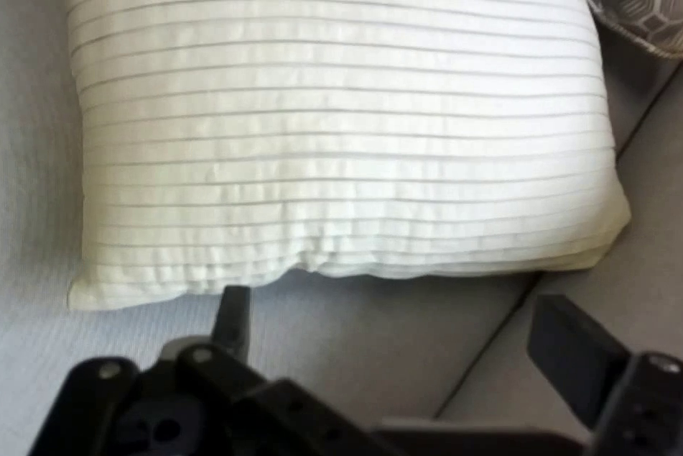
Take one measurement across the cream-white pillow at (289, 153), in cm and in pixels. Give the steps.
Actual size ≈ 38.4 cm
Edges: (83, 155), (615, 152)
Size in the image = √((615 - 83)² + (155 - 152)²) = 532 px
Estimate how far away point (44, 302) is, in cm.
40.6
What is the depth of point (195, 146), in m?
0.330
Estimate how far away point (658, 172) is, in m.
0.408
